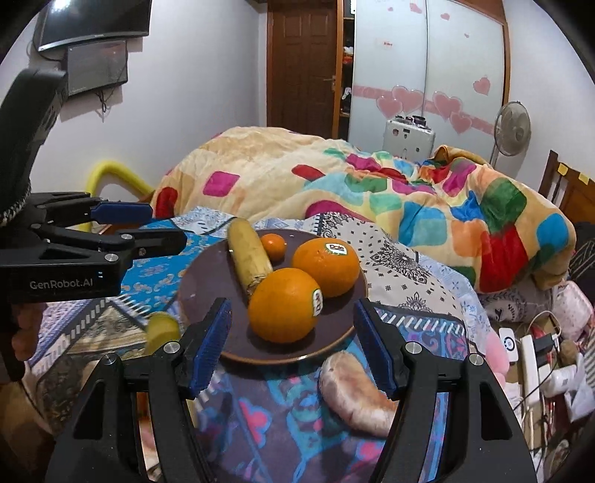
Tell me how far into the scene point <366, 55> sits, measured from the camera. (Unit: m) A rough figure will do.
about 1.3 m

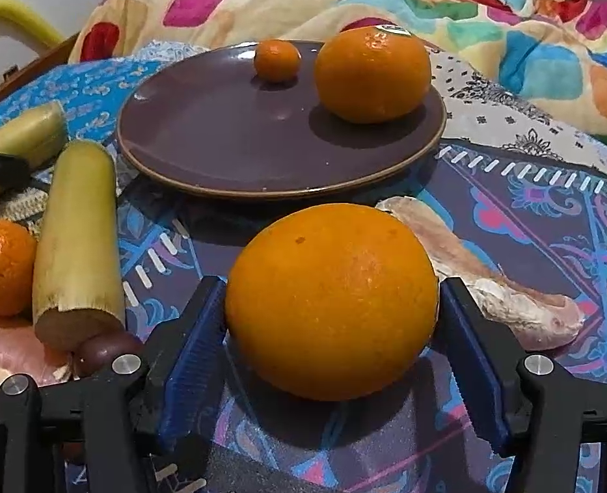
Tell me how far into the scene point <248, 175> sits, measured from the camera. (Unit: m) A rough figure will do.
about 0.2 m

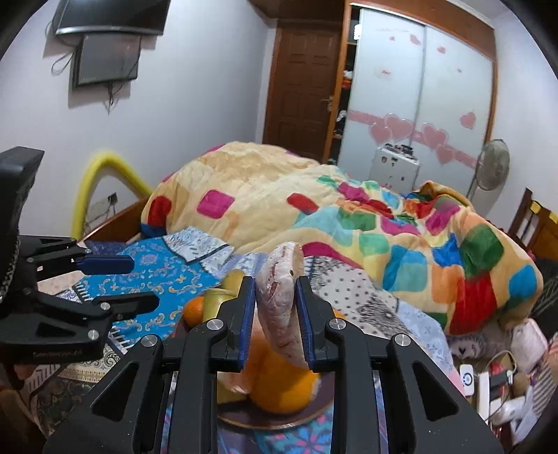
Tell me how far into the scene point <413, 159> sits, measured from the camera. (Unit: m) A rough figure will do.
about 1.3 m

